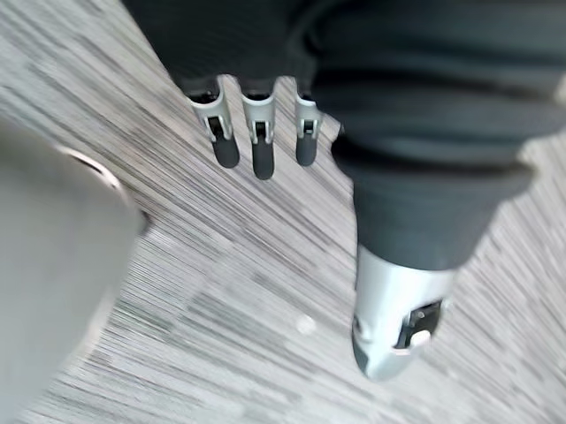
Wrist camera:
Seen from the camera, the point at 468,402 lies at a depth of 94.7 cm.
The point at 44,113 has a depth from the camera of 40.7 cm.
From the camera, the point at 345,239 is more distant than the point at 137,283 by 19.8 cm.
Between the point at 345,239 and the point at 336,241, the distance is 2.7 cm.
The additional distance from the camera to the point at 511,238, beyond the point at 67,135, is 62.0 cm.
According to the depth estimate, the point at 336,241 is 66.0 cm from the camera.
